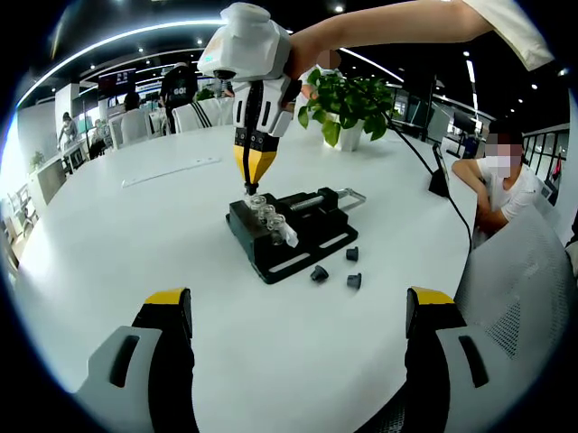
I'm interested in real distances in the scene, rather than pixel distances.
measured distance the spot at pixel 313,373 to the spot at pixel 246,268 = 13.9 centimeters
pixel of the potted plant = 347,105
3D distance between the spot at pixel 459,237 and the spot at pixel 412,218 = 12.1 centimeters
